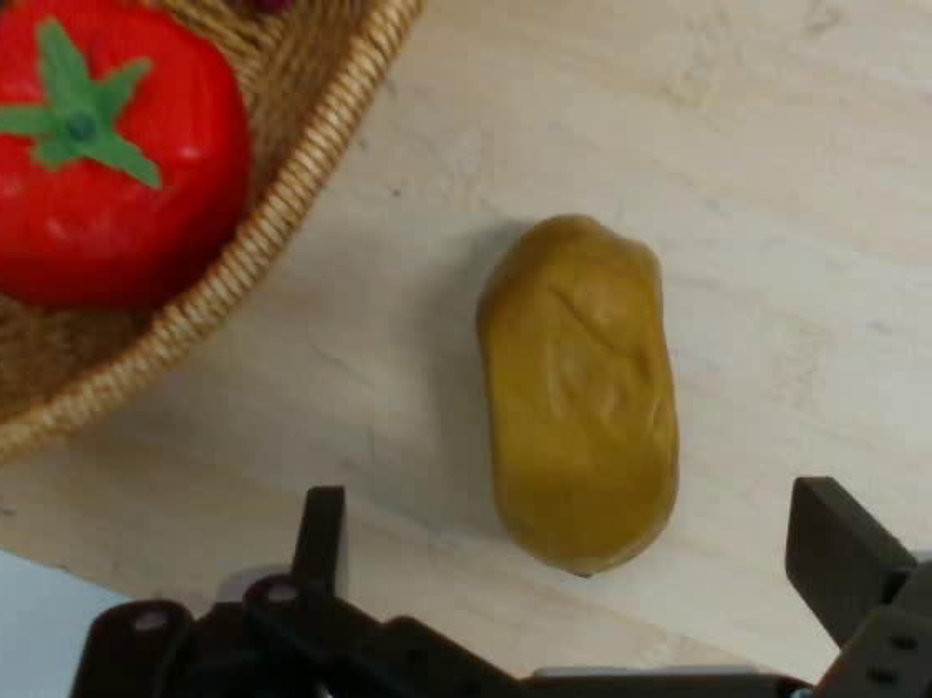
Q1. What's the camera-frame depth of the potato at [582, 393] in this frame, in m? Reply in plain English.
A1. In this image, the depth of the potato at [582, 393] is roughly 0.239 metres.

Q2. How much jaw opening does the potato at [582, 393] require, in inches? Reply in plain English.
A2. The physical width of the potato at [582, 393] comes out to 1.8 inches.

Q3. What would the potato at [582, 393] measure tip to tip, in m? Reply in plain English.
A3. From one end to the other, the potato at [582, 393] is roughly 0.092 metres.

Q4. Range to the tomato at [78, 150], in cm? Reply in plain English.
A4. The distance between the lens and the tomato at [78, 150] is 22.9 centimetres.

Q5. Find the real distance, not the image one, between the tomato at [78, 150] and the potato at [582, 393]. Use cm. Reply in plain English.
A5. The straight-line distance between the tomato at [78, 150] and the potato at [582, 393] is 12.9 centimetres.

